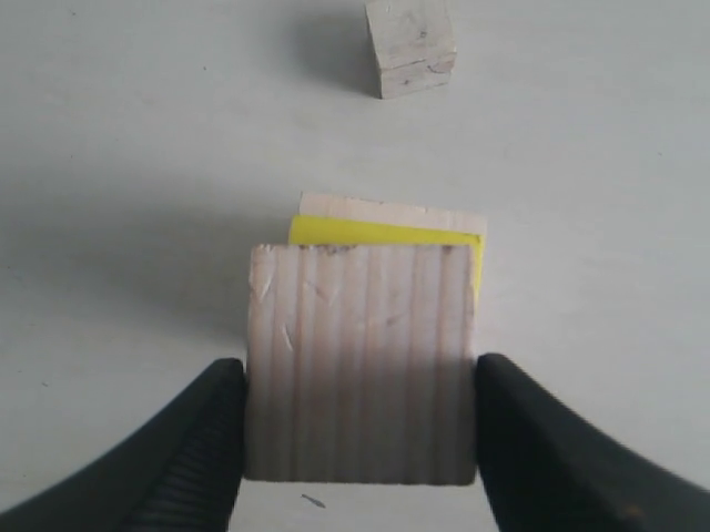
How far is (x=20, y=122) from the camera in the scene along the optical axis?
325mm

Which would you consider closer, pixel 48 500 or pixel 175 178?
pixel 48 500

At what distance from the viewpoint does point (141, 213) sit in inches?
12.38

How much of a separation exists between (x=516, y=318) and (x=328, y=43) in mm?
187

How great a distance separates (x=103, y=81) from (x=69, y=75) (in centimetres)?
2.1

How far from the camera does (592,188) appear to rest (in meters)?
0.30

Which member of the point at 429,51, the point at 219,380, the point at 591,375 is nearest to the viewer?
the point at 219,380

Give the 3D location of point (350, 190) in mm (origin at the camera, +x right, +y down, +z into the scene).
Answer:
(-2, -32, 308)

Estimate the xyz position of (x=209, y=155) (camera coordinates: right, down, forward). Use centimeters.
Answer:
(-8.3, -5.3, 31.5)

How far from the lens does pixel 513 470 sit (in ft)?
0.34

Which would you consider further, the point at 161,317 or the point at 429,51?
the point at 161,317

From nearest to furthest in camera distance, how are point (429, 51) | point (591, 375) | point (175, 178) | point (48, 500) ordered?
point (48, 500) → point (429, 51) → point (591, 375) → point (175, 178)

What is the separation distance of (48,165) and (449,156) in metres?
0.23

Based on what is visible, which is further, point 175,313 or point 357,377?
point 175,313

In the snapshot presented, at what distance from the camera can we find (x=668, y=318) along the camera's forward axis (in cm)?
29.0

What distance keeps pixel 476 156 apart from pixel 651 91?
10.1 centimetres

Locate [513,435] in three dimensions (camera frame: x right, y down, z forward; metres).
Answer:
(0.030, 0.036, 0.104)

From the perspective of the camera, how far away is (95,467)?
0.08 meters

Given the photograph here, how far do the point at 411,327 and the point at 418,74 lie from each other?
19.9 centimetres

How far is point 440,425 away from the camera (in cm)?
12.0

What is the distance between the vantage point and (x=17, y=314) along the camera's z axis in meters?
0.31

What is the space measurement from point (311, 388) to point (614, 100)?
0.859 feet

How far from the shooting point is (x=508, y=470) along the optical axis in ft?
0.34
